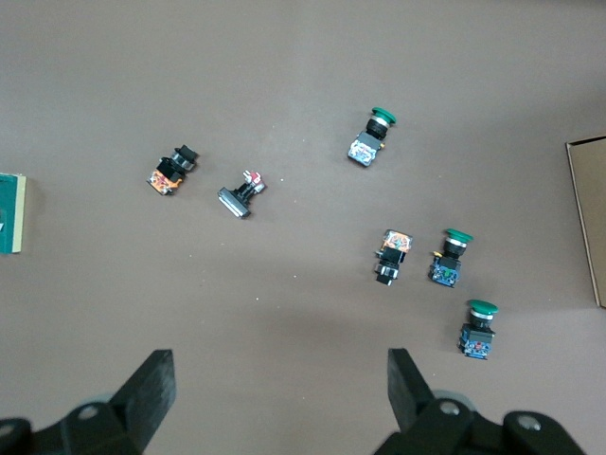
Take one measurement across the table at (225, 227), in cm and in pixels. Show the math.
Actual size ≈ 81.9 cm
Endpoints: (35, 227), (579, 227)
Size in pixels = 579 − 35 = 544 px
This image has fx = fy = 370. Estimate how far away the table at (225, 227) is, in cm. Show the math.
Depth = focal length × actual size ÷ size in pixels = 370 × 81.9 ÷ 544 = 55.7 cm
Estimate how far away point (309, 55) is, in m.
0.528
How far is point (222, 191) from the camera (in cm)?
52.2
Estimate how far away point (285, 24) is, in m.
0.528
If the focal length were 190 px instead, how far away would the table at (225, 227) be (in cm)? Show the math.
Depth = focal length × actual size ÷ size in pixels = 190 × 81.9 ÷ 544 = 28.6 cm
